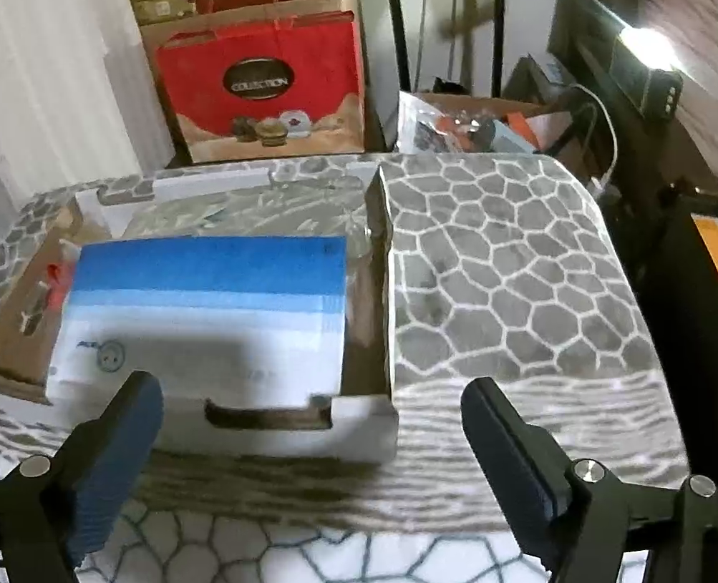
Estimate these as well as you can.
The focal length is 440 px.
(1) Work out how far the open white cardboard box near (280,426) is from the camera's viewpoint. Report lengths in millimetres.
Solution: 179 mm
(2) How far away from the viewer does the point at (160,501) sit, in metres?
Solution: 0.200 m
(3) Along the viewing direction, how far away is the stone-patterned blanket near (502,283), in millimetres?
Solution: 295 mm
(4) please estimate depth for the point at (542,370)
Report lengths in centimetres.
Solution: 24.6 cm
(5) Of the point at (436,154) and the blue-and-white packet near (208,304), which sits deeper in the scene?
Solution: the point at (436,154)
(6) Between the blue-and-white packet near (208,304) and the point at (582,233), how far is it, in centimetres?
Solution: 28.4 cm
